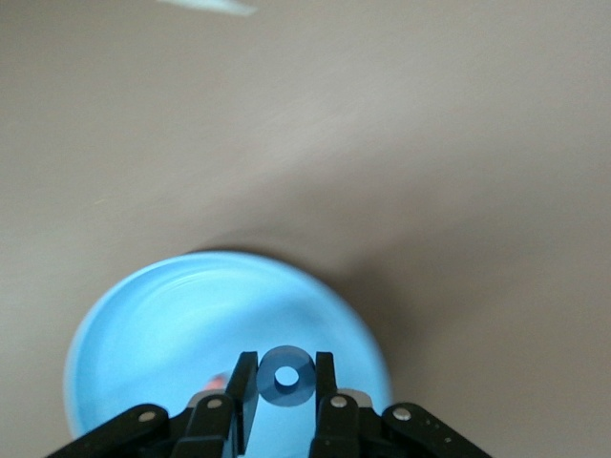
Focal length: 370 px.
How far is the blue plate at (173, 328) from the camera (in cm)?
22.1
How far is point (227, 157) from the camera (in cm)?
22.0
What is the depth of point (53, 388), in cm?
25.6
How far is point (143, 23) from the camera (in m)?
0.210
